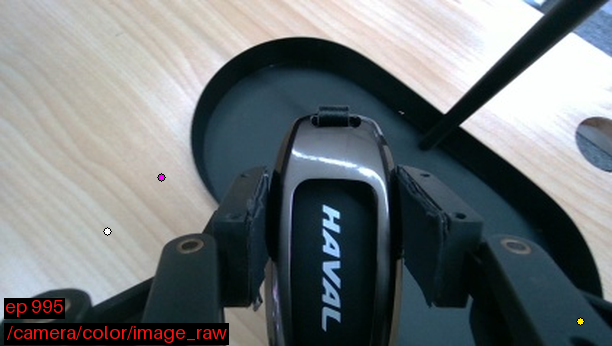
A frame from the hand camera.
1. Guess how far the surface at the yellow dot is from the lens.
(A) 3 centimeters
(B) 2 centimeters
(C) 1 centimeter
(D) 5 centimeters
(D)
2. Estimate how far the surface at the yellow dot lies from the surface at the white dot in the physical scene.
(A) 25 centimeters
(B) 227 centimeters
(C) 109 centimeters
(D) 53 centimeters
(A)
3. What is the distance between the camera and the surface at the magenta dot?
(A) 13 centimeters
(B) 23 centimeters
(B)
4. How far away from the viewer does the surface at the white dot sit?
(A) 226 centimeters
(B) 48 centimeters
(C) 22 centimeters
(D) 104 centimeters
(C)
